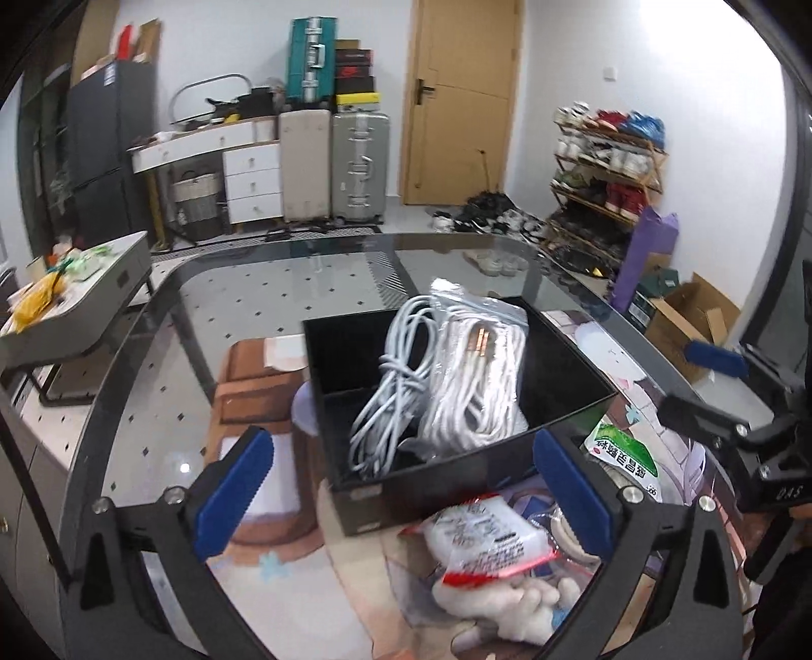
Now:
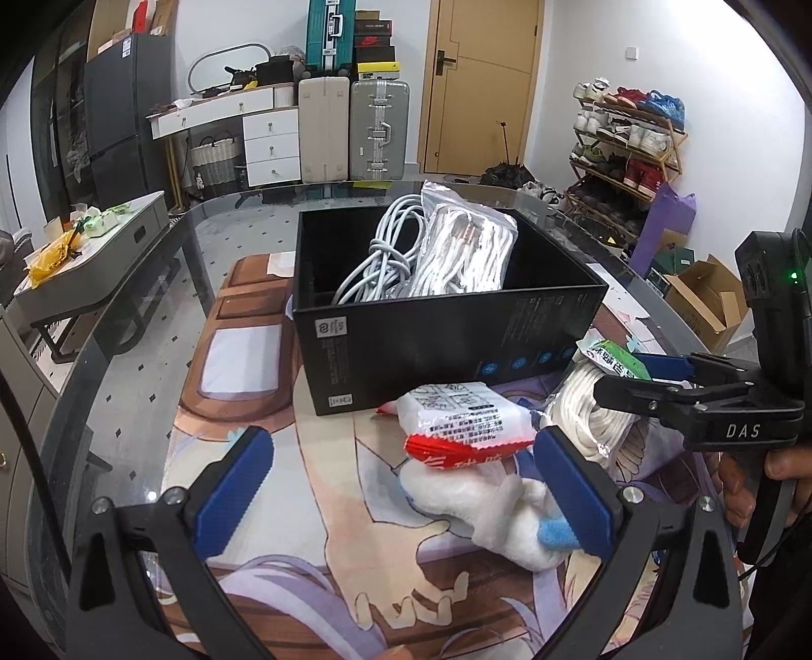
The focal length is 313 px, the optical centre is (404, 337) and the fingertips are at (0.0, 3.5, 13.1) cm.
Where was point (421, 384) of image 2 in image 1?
[444, 506]
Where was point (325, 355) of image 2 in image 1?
[358, 505]
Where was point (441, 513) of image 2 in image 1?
[470, 616]
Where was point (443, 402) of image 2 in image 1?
[470, 534]
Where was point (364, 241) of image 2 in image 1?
[371, 346]
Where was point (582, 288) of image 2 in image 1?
[593, 404]
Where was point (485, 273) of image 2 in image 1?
[502, 388]
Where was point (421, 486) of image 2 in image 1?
[453, 600]
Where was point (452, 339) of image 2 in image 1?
[475, 474]
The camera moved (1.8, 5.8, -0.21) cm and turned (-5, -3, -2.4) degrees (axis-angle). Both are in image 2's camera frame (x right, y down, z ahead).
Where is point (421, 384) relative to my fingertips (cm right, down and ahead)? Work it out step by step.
In image 1: (444, 506)
Lens distortion: too large to triangulate
Estimated depth ≈ 17.2 cm
Right of the camera = (x − centre x) × depth ÷ focal length = (421 − 404) × 17.2 ÷ 313 = 0.9 cm
Down from the camera = (y − centre y) × depth ÷ focal length = (384 − 337) × 17.2 ÷ 313 = 2.6 cm
Offset = (right, down, depth) − fingertips = (0.9, 2.6, 17.2) − (0.0, 3.5, 13.1) = (0.9, -0.9, 4.1) cm
Would the fingertips close on that exact spot? no
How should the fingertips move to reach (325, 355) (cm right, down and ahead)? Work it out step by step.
In image 1: (358, 505)
Lens distortion: too large to triangulate
Estimated depth ≈ 13.7 cm
Right of the camera = (x − centre x) × depth ÷ focal length = (325 − 404) × 13.7 ÷ 313 = -3.5 cm
Down from the camera = (y − centre y) × depth ÷ focal length = (355 − 337) × 13.7 ÷ 313 = 0.8 cm
Offset = (right, down, depth) − fingertips = (-3.5, 0.8, 13.7) − (0.0, 3.5, 13.1) = (-3.5, -2.7, 0.6) cm
Would the fingertips close on that exact spot? no
